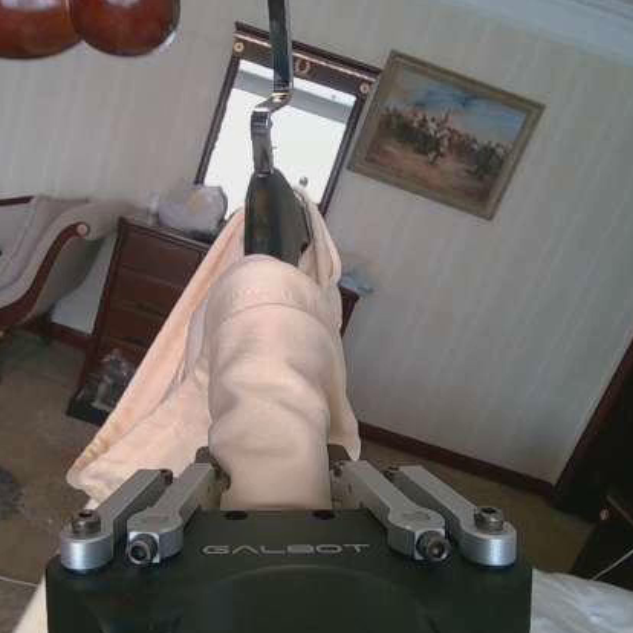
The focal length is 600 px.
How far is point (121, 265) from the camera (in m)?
2.872
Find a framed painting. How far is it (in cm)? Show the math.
Pixel: (444, 136)
Opposite edges: (370, 109), (518, 163)
Span in the image = √((518 - 370)² + (163 - 109)²) = 158 px
Physical span ≈ 81.7 cm
Distance = focal length × physical span / span in the image = 600 × 81.7 / 158 = 310.3 cm
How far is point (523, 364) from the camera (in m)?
3.388
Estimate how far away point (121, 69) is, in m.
3.088
